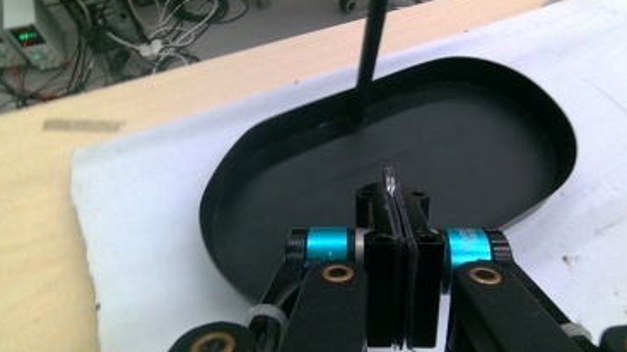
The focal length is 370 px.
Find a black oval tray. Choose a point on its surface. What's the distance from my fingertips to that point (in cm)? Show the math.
Where the fingertips would meet: at (385, 221), depth ≈ 11.4 cm
Black oval tray: at (465, 127), depth ≈ 32.9 cm
Forward = object depth - fingertip depth = 32.9 - 11.4 = 21.5 cm
Right of the fingertips ≈ 9.0 cm
Down from the fingertips ≈ -6.9 cm
Straight-line distance = √(forward² + right² + down²) = √(21.5² + 9.0² + (-6.9)²) = 24.3 cm
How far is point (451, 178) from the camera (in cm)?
30.0
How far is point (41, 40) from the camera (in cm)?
111.3
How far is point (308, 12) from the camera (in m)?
1.463
